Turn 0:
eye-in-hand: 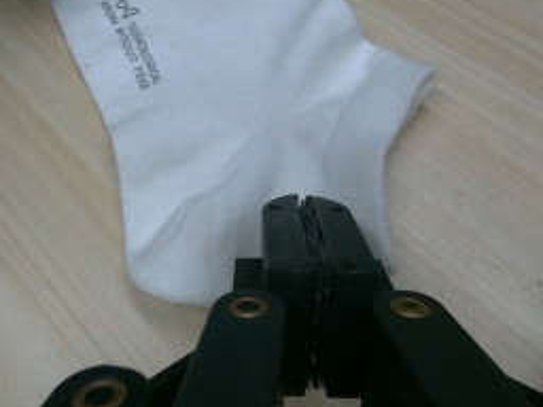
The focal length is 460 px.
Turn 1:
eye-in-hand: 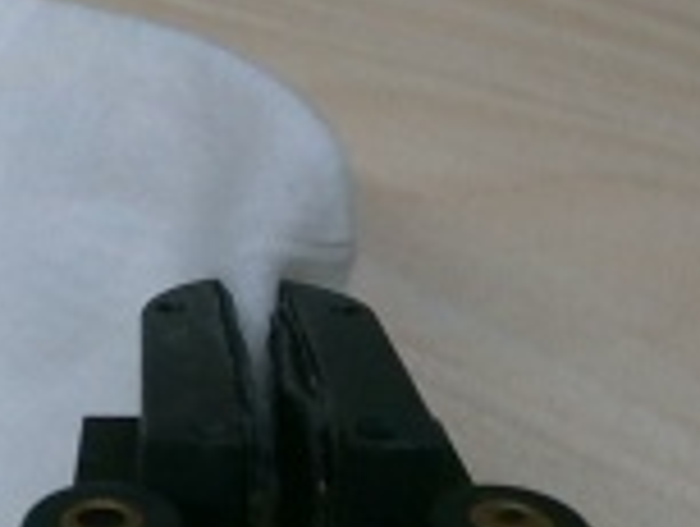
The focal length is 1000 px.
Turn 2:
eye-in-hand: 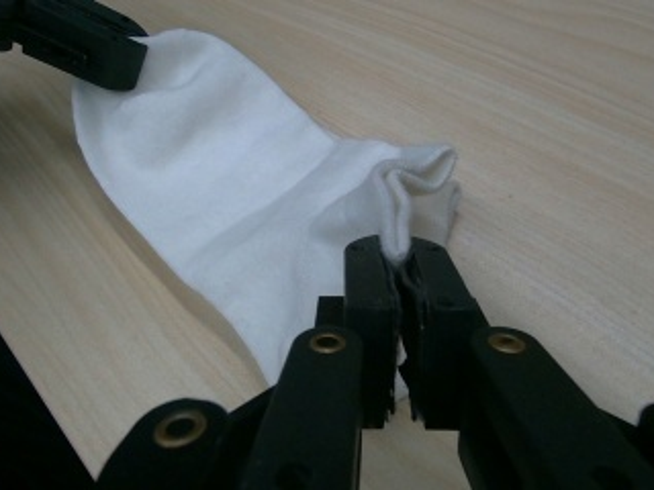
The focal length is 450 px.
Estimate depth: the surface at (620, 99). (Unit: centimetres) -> About 16.8cm.
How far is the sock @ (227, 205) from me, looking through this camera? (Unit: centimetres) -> It's about 18.0cm away.
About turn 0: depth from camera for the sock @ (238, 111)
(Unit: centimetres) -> Around 11.9cm.
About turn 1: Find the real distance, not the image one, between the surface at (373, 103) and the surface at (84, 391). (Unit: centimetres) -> Around 8.5cm, point to point.
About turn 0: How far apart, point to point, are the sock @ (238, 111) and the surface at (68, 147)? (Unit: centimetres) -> About 5.3cm apart.
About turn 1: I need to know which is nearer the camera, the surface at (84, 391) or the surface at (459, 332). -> The surface at (84, 391) is in front.
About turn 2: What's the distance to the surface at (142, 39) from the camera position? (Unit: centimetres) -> 18.0cm or so.
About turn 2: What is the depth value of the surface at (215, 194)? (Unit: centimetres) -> 18.3cm or so.
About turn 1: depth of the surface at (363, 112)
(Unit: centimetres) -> The surface at (363, 112) sits about 17.1cm away.
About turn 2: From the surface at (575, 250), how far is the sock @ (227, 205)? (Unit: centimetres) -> It's about 12.9cm.
